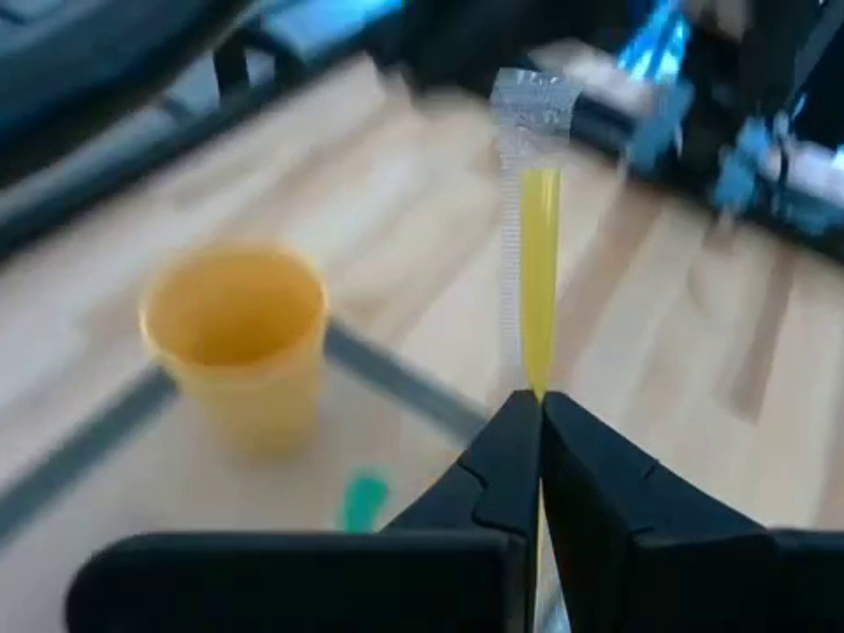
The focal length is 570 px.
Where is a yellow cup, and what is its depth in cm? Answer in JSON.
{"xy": [236, 305], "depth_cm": 30.4}
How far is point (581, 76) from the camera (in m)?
0.64
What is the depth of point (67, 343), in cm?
35.4
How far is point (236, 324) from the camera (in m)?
0.31
